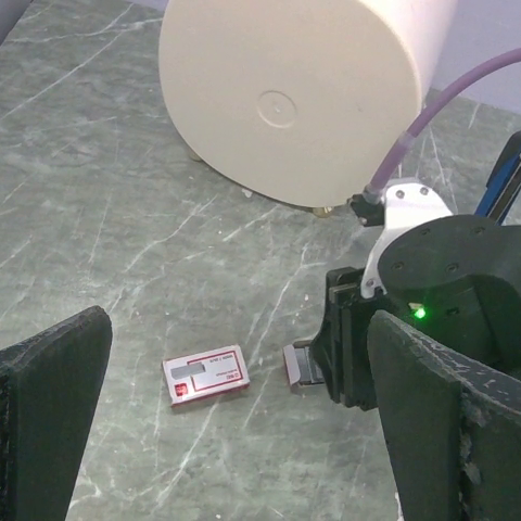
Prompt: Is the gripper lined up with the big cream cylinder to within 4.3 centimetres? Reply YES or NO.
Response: NO

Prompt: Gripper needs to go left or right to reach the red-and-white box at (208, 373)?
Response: left

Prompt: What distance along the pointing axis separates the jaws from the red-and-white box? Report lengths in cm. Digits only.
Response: 9.8

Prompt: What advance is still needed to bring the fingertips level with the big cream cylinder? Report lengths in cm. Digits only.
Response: 26.4

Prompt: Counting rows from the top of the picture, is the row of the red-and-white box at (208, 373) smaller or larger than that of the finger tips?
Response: larger

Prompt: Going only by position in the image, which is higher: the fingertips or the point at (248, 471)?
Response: the fingertips

